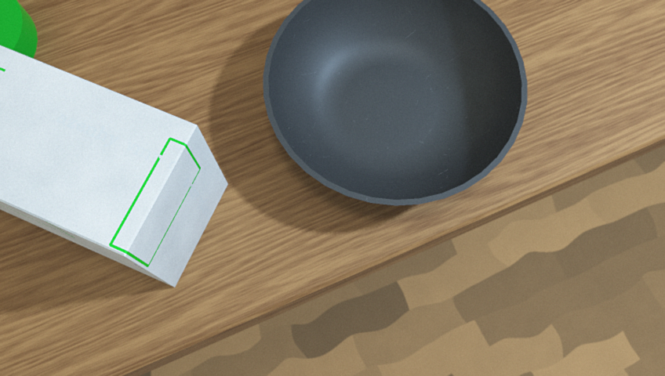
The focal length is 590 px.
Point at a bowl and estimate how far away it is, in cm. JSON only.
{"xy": [395, 95], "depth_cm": 35.0}
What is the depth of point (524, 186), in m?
0.336
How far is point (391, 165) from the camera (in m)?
0.336
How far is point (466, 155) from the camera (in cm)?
32.6
